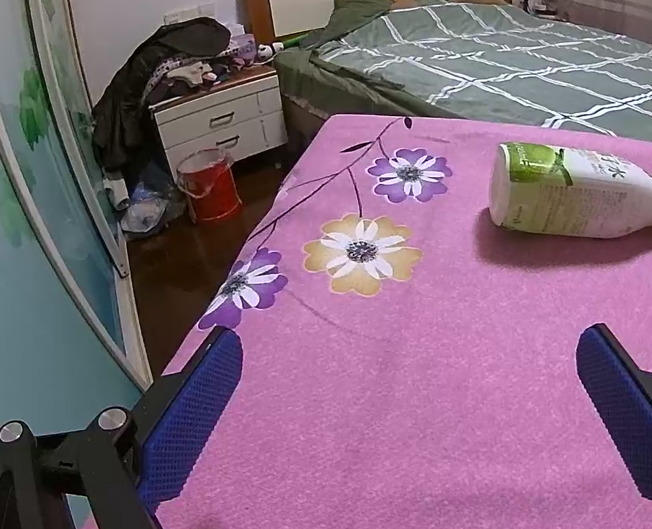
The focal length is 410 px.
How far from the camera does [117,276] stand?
1433 millimetres

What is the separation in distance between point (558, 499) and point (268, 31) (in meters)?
2.174

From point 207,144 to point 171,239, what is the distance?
43.5 cm

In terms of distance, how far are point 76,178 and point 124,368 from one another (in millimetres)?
730

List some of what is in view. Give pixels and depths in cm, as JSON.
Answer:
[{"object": "green checked bed", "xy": [543, 65], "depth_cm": 117.8}, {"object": "pink cloth", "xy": [409, 448], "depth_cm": 15.8}, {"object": "red bucket", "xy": [210, 186], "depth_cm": 160.2}, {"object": "white nightstand", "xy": [220, 125], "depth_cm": 169.5}]

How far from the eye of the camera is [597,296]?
195 mm

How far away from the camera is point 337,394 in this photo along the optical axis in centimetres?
18.5

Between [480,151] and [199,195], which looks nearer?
[480,151]

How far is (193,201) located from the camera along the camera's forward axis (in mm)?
1635

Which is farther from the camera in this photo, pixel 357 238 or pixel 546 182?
pixel 357 238

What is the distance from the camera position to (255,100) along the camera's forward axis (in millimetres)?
1708

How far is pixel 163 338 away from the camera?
4.183ft

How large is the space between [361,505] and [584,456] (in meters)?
0.093

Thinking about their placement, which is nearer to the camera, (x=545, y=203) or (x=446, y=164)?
(x=545, y=203)

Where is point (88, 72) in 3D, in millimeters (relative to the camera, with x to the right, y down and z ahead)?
(-1234, -884, 1649)

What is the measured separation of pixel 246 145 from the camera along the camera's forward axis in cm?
180.0

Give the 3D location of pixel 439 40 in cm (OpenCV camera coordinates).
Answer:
(47.7, -99.2, 158.8)

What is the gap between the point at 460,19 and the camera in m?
1.790
